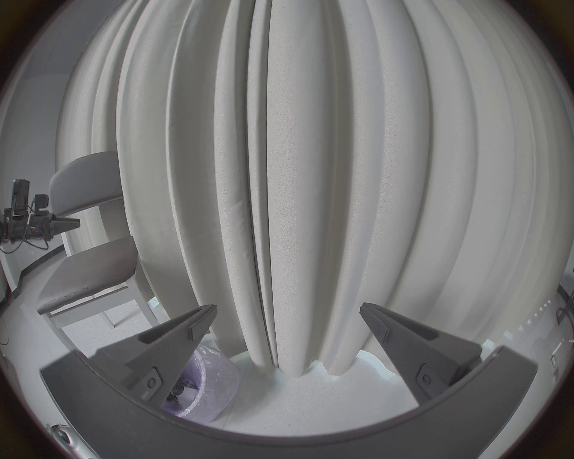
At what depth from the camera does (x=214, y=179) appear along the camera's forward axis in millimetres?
288

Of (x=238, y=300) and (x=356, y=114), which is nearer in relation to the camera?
(x=356, y=114)

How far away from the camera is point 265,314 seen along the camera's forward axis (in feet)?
1.022

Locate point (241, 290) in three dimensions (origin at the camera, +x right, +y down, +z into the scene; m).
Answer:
(-0.084, 0.112, 0.273)

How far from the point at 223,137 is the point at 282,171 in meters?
0.097

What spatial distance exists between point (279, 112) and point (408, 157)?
191 millimetres

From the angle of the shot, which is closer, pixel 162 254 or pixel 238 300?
pixel 238 300

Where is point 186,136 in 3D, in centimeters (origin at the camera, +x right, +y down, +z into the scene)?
(-18.6, -17.3, 22.9)

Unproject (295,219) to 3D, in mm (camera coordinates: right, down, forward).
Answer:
(13, -15, 219)

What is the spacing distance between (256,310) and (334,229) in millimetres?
224

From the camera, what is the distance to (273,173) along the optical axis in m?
0.208

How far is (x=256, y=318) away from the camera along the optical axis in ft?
0.993

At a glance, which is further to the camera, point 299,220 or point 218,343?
point 218,343

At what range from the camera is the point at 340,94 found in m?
0.192

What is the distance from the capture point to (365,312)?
85 mm

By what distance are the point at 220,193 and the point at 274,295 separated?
8.31 inches

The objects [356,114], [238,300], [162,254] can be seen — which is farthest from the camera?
[162,254]

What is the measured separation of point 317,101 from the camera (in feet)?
0.546

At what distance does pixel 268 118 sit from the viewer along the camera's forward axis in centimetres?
18.2

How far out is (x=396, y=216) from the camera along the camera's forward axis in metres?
0.205

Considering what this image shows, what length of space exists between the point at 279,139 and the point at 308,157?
0.148 feet

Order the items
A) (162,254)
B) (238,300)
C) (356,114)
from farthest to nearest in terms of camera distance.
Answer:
(162,254), (238,300), (356,114)

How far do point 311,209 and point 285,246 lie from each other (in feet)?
0.232
